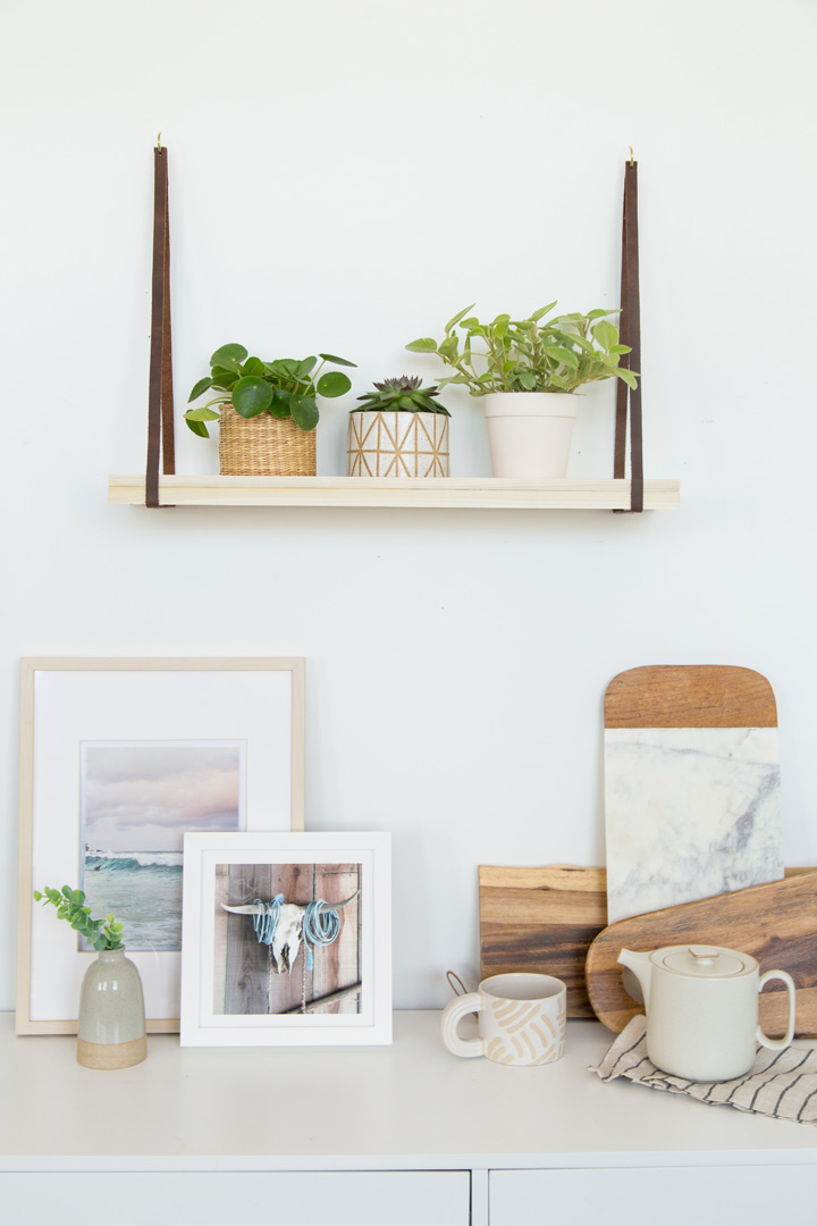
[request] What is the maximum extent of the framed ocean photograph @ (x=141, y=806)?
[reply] 0.44 m
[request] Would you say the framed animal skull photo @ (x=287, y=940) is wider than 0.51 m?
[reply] nope
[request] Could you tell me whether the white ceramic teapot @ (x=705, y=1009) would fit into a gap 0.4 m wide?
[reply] yep
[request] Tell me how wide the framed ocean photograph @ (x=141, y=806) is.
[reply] 0.31 m
